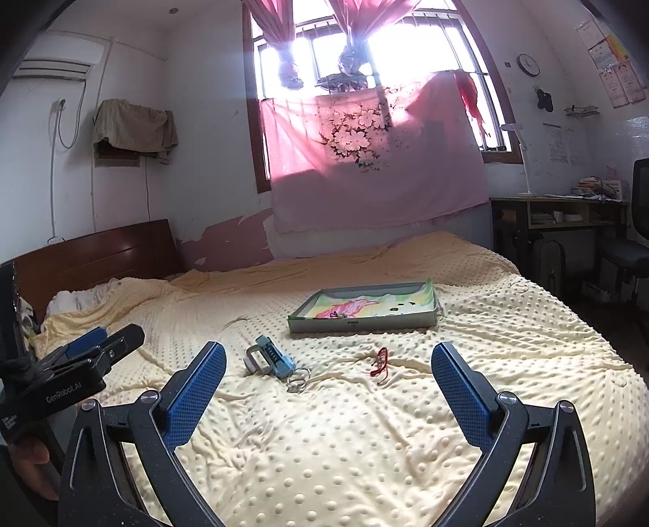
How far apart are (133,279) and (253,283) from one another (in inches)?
27.19

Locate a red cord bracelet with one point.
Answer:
[380,360]

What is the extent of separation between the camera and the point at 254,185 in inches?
61.22

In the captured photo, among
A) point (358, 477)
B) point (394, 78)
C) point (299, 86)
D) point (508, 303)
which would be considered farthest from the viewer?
point (299, 86)

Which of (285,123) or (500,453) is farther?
(285,123)

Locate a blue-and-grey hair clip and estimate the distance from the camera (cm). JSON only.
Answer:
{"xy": [270, 360], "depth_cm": 45.2}

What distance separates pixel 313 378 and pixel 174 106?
235.8 cm

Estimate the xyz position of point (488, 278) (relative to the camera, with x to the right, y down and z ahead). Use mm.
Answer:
(531, 17, 696)

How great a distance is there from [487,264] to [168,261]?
2.031m

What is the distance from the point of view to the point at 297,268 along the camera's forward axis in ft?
4.745

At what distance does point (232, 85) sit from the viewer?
4.508 ft

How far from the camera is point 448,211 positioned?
4.223 feet

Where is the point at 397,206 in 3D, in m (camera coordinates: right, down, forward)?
(0.412, -0.388, 1.368)

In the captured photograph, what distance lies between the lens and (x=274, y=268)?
1492 mm

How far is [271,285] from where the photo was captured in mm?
1217

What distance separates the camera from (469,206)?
4.055ft

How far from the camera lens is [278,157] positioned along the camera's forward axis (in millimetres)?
1476

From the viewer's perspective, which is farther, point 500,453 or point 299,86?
point 299,86

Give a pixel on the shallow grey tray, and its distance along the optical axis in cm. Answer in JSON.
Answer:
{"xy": [360, 322], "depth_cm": 53.0}

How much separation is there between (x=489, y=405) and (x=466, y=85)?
183.0cm
